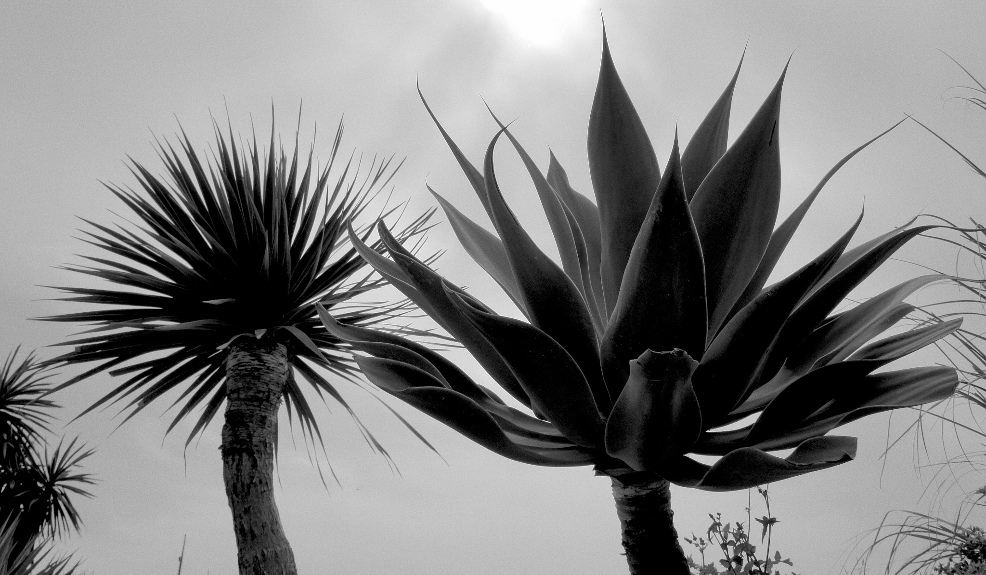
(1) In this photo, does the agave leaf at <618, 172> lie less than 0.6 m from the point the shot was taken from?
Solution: No.
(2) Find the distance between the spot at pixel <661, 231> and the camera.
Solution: About 1.070 m.
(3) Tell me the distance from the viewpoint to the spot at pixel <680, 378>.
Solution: About 1.026 m.
